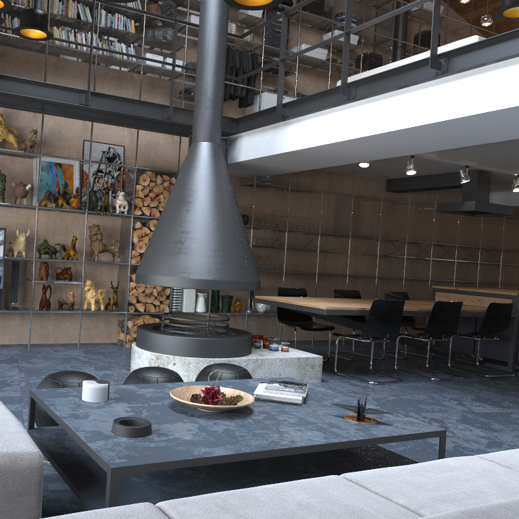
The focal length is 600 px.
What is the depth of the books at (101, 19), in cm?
695.5
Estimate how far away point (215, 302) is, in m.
7.668
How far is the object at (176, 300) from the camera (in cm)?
745.2
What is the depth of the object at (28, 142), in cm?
655.8
